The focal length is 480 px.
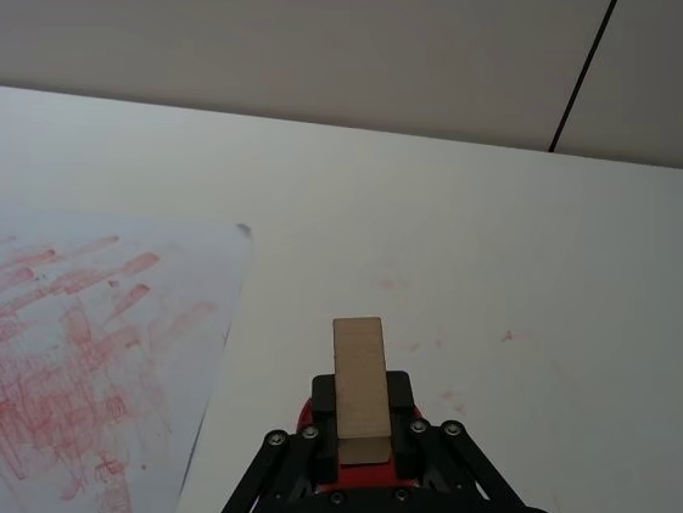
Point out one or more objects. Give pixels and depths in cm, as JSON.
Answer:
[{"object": "wooden stamp", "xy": [360, 385], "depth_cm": 15.6}]

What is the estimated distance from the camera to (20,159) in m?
0.376

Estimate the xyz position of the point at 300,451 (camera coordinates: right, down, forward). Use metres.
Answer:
(-0.012, 0.056, 0.137)

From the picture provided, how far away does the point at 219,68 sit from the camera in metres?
0.427

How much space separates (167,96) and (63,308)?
253mm

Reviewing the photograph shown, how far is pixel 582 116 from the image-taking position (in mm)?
412

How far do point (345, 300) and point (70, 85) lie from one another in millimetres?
364

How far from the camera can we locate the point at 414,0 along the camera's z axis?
0.361 meters

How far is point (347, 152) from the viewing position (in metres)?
0.400

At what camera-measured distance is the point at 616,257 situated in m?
0.337

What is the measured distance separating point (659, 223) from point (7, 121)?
53.9 centimetres

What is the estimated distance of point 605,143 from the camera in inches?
16.82

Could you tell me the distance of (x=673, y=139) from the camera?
41.6 cm

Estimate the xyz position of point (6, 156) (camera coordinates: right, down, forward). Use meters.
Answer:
(-0.263, -0.078, 0.378)

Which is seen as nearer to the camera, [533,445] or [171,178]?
[533,445]

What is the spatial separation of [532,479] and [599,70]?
0.320 meters

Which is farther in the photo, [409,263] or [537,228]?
[537,228]

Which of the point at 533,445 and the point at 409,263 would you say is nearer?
the point at 533,445
